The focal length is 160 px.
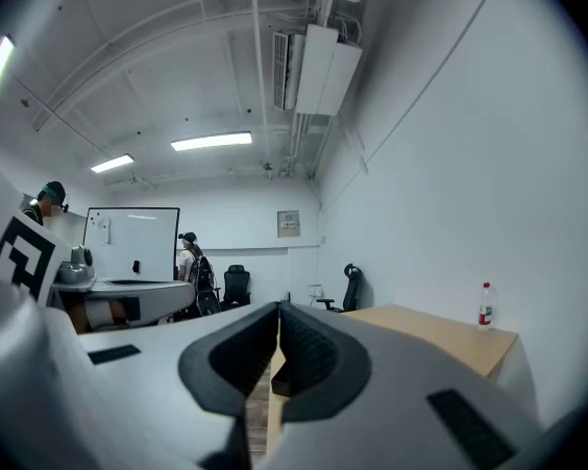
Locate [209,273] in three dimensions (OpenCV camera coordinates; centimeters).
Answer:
(-120.6, 56.9, 202.9)

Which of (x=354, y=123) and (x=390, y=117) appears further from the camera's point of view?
(x=354, y=123)

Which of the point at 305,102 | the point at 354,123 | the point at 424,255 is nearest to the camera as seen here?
the point at 424,255

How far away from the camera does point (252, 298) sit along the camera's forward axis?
317.6 cm

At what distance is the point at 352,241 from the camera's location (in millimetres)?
2054

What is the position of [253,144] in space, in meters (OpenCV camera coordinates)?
(-0.760, -1.755, 2.666)

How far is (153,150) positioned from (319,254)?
14.013ft

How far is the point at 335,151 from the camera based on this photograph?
245.2 centimetres

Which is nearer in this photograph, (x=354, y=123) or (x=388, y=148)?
(x=388, y=148)

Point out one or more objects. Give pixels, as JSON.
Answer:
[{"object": "small bottle", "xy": [485, 304]}]

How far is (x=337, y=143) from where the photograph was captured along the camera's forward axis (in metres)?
2.317

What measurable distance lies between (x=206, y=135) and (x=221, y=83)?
813 millimetres

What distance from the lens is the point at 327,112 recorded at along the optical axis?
1666mm

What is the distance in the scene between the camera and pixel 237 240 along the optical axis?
3.250m

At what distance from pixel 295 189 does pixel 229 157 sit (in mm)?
1644

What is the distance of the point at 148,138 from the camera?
1.970 m

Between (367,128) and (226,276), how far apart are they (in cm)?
343.2

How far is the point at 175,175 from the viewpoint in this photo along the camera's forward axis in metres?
2.989
